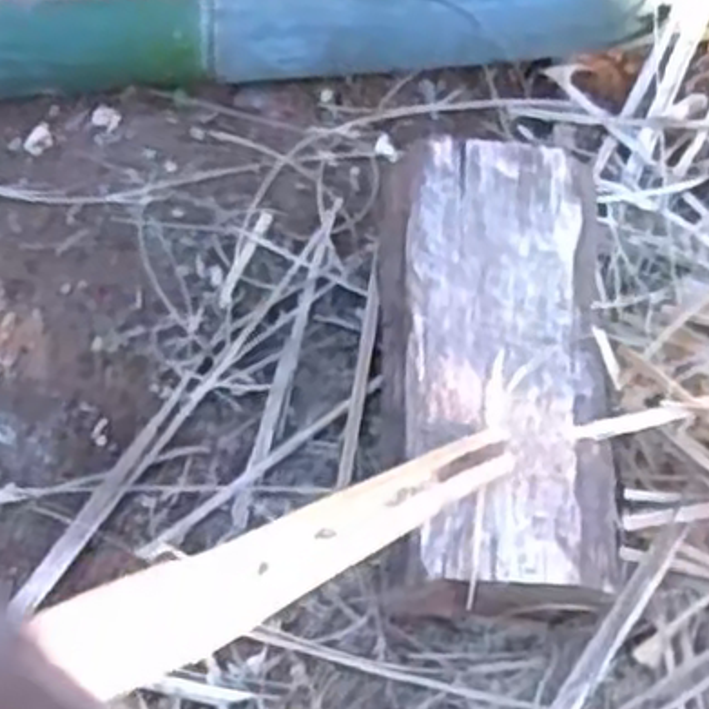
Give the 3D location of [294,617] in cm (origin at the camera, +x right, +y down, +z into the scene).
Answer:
(-3.6, 16.3, 76.3)

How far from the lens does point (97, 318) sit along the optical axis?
862mm

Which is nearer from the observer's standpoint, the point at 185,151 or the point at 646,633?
the point at 646,633

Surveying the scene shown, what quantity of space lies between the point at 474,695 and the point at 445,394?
0.194 metres

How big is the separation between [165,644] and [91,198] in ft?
1.988

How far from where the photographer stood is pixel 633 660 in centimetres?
67.4

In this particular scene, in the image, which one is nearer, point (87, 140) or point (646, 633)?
point (646, 633)

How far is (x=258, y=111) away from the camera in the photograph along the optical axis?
89.6 centimetres

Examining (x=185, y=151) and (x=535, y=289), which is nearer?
(x=535, y=289)

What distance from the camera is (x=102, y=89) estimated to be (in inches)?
34.93

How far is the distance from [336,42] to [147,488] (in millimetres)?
324

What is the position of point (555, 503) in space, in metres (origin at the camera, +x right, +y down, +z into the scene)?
(0.108, 0.080, 0.645)

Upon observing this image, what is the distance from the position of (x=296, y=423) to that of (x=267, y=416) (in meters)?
0.020

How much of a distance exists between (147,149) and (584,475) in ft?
1.365

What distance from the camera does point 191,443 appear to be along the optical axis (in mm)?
814

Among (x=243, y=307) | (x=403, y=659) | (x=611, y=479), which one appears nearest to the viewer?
(x=611, y=479)

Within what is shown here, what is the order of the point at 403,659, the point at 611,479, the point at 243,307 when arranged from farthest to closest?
the point at 243,307 → the point at 403,659 → the point at 611,479

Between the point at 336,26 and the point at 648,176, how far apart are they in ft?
0.767

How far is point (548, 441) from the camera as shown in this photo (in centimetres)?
65.8

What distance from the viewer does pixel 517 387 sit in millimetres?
671

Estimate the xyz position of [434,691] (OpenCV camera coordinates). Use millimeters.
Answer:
(49, 204, 732)

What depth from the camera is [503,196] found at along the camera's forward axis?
712mm

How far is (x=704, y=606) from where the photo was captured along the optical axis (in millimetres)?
663
